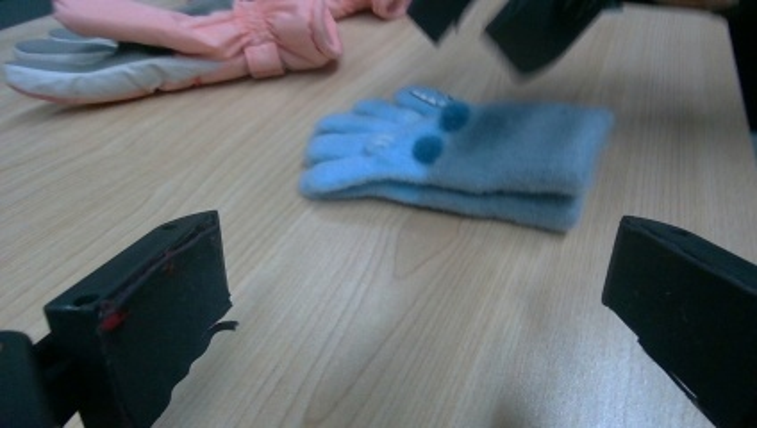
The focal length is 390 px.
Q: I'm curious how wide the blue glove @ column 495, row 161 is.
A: Roughly 4.9 centimetres
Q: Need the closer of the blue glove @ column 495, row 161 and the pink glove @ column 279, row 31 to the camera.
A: The blue glove
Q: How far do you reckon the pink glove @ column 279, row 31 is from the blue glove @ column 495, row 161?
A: Roughly 17.4 centimetres
